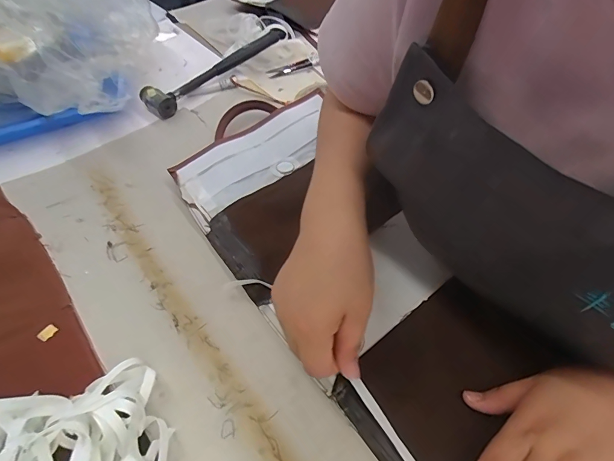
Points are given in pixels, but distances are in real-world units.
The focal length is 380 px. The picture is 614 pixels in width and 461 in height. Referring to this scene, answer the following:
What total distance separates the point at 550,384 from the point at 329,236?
0.619ft

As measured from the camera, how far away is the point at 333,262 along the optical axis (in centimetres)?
26.6

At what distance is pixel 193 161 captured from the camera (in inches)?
18.37

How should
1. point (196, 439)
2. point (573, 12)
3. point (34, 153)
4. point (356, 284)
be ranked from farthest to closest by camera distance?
1. point (34, 153)
2. point (196, 439)
3. point (356, 284)
4. point (573, 12)

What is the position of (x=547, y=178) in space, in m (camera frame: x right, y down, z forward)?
(0.113, -0.024, 0.178)

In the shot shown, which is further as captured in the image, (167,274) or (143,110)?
(143,110)

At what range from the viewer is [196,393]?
1.053 feet

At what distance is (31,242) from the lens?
1.352 ft

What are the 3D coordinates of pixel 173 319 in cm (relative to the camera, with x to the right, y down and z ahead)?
(-12.7, 8.4, 36.0)

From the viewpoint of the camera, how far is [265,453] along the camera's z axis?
0.29 metres

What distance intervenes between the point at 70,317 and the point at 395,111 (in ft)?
1.12

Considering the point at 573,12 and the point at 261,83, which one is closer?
the point at 573,12

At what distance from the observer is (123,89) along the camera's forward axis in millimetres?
524

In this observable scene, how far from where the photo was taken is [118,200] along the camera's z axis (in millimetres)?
453

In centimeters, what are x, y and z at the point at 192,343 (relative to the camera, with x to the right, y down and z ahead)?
(-10.5, 10.3, 34.6)

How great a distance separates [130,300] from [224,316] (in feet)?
0.32

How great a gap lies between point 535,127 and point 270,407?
275mm

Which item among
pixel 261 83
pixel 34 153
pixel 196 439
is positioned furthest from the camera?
pixel 261 83

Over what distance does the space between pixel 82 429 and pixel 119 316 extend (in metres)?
0.12

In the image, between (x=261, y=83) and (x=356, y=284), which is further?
(x=261, y=83)

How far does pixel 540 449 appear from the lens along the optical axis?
0.814 feet

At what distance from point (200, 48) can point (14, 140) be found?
31.5 centimetres

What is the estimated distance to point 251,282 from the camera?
0.37 m
